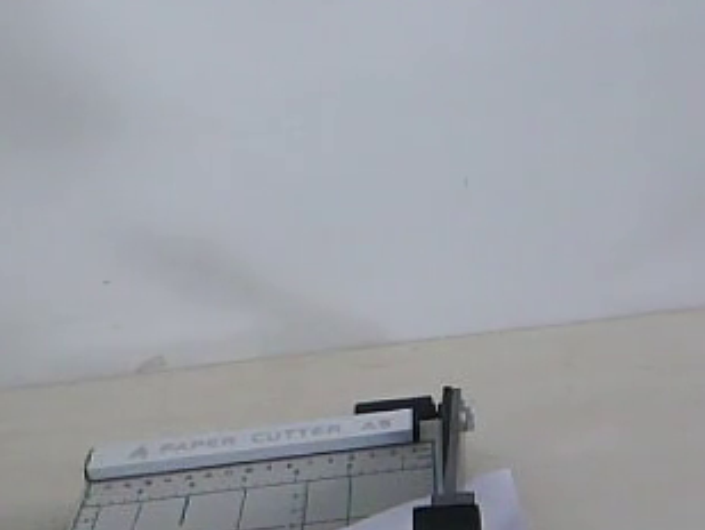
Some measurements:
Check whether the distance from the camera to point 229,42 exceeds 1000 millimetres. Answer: no
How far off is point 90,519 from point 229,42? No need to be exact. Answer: My estimate is 257 millimetres.
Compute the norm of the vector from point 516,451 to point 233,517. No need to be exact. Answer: Somewhere around 154 millimetres.
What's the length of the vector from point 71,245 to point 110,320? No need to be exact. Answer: Approximately 55 millimetres.
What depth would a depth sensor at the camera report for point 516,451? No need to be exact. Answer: Roughly 576 millimetres from the viewpoint.
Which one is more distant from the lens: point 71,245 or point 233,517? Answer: Point 71,245 is deeper.
